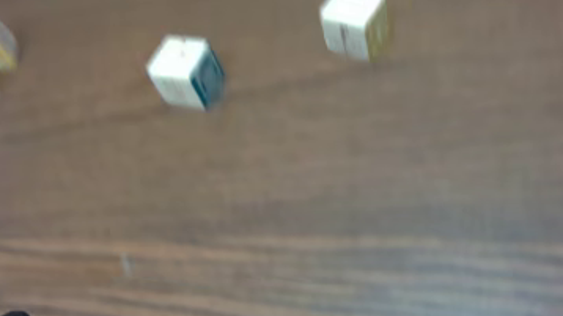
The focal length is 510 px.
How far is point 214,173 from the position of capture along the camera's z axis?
0.958 feet

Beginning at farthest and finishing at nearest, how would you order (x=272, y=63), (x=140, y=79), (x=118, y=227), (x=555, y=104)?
(x=140, y=79), (x=272, y=63), (x=118, y=227), (x=555, y=104)

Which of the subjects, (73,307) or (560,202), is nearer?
(560,202)

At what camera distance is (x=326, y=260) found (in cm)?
24.4

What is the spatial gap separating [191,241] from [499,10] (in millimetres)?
230

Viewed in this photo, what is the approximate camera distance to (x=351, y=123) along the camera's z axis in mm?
288

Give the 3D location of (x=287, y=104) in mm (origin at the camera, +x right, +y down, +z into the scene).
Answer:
(4, -32, 309)

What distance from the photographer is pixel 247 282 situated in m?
0.248

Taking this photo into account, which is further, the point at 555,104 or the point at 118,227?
the point at 118,227

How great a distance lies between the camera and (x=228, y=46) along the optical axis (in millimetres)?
355

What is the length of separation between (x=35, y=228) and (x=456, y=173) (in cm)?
23.9

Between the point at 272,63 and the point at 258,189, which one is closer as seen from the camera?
the point at 258,189

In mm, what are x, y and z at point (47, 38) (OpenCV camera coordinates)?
(-188, -96, 419)

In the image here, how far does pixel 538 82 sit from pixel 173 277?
0.219m

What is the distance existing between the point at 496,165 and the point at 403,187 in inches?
1.85

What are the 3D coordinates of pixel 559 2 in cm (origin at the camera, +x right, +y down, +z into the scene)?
(16.9, -9.5, 30.0)

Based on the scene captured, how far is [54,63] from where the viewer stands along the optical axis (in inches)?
15.56

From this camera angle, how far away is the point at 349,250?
243mm

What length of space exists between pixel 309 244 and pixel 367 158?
0.057 m

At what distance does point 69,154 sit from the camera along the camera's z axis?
0.332 meters

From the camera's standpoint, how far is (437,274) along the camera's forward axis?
0.225 m

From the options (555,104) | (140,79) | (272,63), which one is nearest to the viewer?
(555,104)

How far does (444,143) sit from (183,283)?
0.497 feet
